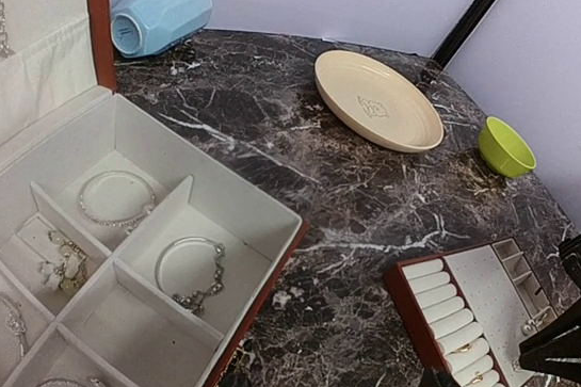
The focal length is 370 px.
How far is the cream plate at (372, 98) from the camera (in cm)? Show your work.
Actual size ≈ 19.3 cm
Edge pixels: (316, 62), (438, 143)
Apparent size = √((438 − 316)² + (143 − 62)²) = 146 px
Depth = focal length × actual size / apparent size = 370 × 19.3 / 146 = 48.9 cm
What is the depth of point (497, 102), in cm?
76.4
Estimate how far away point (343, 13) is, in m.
0.592
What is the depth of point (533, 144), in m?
0.711
